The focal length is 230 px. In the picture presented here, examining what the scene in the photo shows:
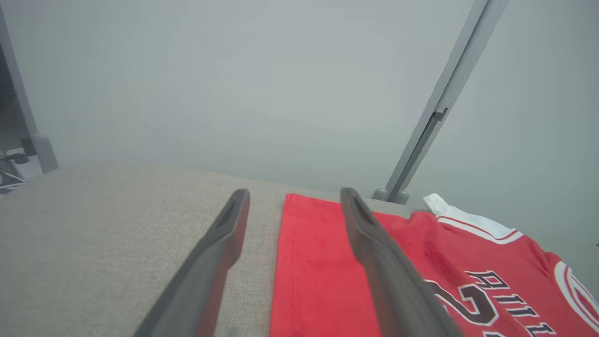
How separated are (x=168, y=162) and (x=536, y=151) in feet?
3.49

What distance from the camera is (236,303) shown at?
18.6 cm

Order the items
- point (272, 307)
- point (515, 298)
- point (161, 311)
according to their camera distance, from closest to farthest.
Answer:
point (161, 311), point (272, 307), point (515, 298)

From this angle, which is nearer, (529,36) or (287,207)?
(287,207)

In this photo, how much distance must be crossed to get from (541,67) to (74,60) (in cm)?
109.8

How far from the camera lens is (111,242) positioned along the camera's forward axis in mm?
211

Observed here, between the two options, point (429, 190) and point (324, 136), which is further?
point (429, 190)

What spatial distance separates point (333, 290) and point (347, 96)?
467 millimetres

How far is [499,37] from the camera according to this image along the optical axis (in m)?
0.50

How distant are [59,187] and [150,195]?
4.43 inches

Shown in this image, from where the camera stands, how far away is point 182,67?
505 mm

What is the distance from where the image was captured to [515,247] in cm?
33.6

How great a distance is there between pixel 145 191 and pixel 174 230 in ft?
0.29

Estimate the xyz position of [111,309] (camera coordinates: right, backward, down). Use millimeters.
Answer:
(-140, -163, 98)

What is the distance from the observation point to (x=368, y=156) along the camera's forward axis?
64.4cm

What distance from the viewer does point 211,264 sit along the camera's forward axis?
6.7 cm

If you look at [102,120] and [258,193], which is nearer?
[258,193]

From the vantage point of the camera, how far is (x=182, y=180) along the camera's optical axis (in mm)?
329

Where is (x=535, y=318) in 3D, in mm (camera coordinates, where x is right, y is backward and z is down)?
(248, -226, 149)

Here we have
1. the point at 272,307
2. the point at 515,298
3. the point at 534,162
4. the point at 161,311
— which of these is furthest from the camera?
the point at 534,162

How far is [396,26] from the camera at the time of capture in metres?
0.49

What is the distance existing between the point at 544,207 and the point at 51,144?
5.061 feet

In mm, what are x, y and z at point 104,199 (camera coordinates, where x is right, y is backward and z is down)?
(-230, -262, 25)
